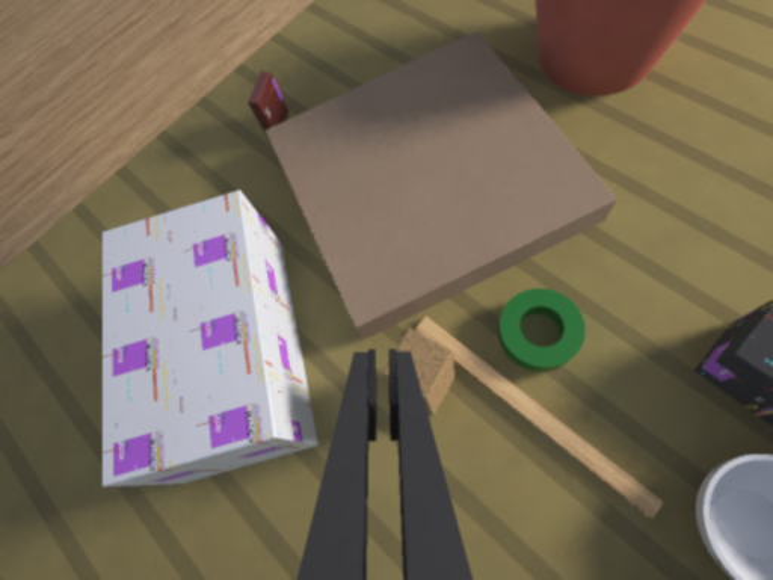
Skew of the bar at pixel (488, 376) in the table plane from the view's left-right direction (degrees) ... 42
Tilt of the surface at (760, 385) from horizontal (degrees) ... 90
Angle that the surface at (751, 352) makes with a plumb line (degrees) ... 89
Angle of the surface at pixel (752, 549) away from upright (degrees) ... 89
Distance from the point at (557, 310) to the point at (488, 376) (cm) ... 7.3
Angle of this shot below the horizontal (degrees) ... 67
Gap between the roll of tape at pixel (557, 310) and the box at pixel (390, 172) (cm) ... 2.8
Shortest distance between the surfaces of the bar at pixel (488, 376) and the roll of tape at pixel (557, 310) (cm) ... 1.5
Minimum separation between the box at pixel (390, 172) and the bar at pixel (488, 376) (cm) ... 0.7
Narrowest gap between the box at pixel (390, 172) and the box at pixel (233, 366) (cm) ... 3.2
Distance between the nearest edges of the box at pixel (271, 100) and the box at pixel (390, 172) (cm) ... 1.4
